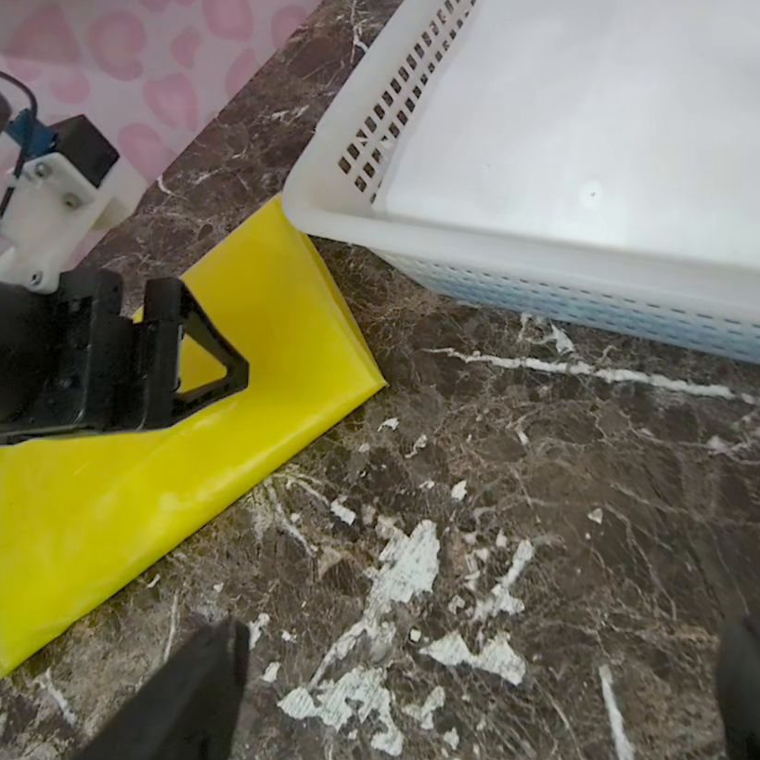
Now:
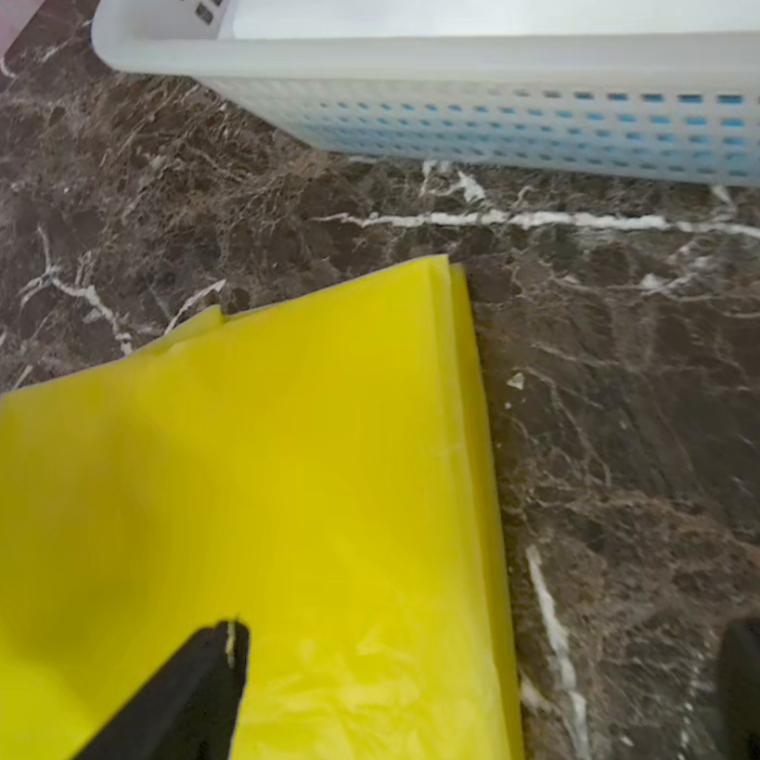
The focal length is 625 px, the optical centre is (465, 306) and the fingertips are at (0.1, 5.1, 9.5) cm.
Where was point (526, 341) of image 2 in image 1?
[606, 481]
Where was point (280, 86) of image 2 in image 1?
[420, 263]
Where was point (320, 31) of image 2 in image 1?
[457, 214]
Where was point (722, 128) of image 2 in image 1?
out of view
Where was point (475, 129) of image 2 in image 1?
[571, 303]
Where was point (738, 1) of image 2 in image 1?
out of view
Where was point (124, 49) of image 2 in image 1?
[304, 216]
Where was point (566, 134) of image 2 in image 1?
[651, 318]
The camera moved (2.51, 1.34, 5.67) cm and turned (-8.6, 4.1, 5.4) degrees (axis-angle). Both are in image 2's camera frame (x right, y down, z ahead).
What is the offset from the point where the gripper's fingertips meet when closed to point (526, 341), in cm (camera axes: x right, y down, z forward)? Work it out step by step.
Match in image 1: (606, 481)
Lens distortion: small
Without the rotation = (606, 481) rotated by (8.6, -4.1, -5.4) degrees = (567, 370)
Parallax in x = 567 − 526 = 41 px
Pixels from centre = 567 − 465 = 102 px
Depth = (focal length × move right − pixels from centre × move ahead) / parallax = (625 × 2.51 − 102 × 5.67) / 41 = (1568.75 − 578.34) / 41 = 990.41 / 41 = 24.2 cm
Right of the camera = (x − centre x) × depth / focal length = (526 − 465) × 24.2 / 625 = 2.4 cm
Down from the camera = (y − centre y) × depth / focal length = (341 − 306) × 24.2 / 625 = 1.4 cm
Offset = (right, down, depth) − fingertips = (2.4, 1.4, 24.2) − (0.1, 5.1, 9.5) = (2.3, -3.7, 14.7) cm
Is that point where the fingertips would close? no
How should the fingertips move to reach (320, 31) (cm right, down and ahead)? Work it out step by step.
Match in image 1: (457, 214)
Lens distortion: small, but non-square pixels can throw off triangulation
Estimated depth ≈ 24.6 cm
Right of the camera ≈ -5.7 cm
Down from the camera ≈ -10.1 cm
Offset = (right, down, depth) − fingertips = (-5.7, -10.1, 24.6) − (0.1, 5.1, 9.5) = (-5.8, -15.2, 15.1) cm
Is that point where the fingertips would close? no
